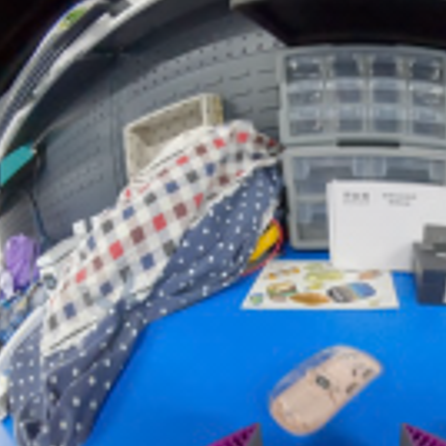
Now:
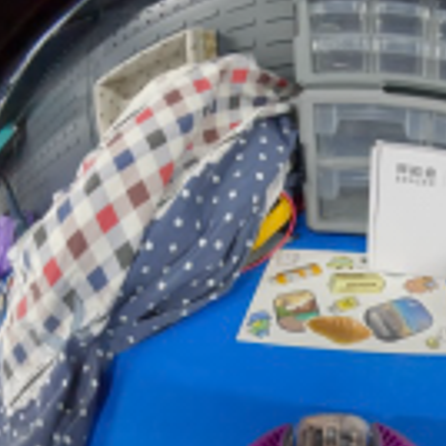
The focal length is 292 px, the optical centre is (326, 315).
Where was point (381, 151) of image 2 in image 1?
[332, 185]
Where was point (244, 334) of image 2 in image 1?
[246, 304]
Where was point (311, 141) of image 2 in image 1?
[291, 184]
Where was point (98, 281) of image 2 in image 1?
[147, 263]
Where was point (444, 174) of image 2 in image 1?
[374, 195]
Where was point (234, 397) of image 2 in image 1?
[238, 336]
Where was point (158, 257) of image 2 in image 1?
[190, 253]
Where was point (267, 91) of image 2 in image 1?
[261, 149]
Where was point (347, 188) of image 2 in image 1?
[317, 214]
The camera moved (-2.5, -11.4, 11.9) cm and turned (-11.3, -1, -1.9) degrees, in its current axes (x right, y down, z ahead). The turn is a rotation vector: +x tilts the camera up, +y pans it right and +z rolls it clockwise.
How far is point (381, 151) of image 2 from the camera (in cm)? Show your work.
In image 1: (332, 185)
Lens distortion: too large to triangulate
Depth ≈ 23.1 cm
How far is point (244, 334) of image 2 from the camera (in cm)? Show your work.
In image 1: (246, 304)
Lens distortion: small
Without the rotation = (246, 304) rotated by (11.3, 1, 1.9) degrees = (251, 243)
Shift in y = 243 − 334 = -91 px
Pixels from centre = 243 − 315 = -72 px
Depth = (focal length × move down − pixels from centre × move ahead) / shift = (292 × (-11.4) − (-72) × 11.9) / (-91) = (-3328.8 − (-856.8)) / (-91) = -2472 / (-91) = 27.2 cm
